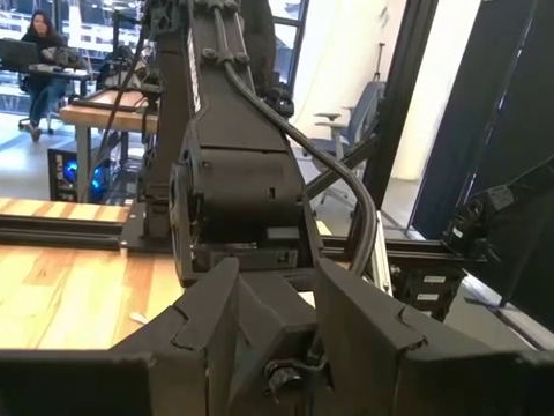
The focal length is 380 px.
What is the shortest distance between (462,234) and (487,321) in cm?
169.9

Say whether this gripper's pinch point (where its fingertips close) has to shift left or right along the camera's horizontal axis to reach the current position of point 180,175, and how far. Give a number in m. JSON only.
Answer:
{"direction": "left", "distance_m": 0.053}

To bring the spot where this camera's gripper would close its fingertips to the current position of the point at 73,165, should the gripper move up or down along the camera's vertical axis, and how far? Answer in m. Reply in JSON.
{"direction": "up", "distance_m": 0.277}

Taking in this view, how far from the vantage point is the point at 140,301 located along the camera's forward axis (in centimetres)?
49.7

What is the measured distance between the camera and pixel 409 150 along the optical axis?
3.667 metres

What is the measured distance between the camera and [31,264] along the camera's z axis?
52.6 cm

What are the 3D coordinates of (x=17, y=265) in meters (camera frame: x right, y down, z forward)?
(-0.383, 0.084, 0.517)

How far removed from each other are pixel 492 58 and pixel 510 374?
281.8cm

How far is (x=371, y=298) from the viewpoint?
0.080m

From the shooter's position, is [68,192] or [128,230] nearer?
[128,230]

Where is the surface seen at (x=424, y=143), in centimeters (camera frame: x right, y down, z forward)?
(133.6, -58.6, 354.4)

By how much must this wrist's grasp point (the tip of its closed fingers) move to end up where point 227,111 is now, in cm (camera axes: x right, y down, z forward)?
(-3.1, -8.0, 12.0)

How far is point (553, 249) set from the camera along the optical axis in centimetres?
201.4

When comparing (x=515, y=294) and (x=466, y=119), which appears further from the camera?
(x=466, y=119)

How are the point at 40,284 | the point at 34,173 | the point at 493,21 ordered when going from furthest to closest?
the point at 34,173
the point at 493,21
the point at 40,284

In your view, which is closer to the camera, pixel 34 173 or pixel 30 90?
pixel 34 173

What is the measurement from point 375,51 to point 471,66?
1.555 m

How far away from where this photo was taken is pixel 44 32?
3200mm

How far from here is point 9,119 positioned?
364.2 cm

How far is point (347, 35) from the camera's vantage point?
378.7 centimetres

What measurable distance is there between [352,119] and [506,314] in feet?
5.976

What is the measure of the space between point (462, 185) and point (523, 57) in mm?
798

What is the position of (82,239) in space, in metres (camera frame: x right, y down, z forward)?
(-0.321, 0.052, 0.590)

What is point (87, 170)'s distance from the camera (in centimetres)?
178.0

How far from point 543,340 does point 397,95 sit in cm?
199.9

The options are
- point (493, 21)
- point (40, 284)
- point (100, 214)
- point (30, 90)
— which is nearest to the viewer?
point (40, 284)

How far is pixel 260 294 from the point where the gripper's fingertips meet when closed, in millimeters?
62
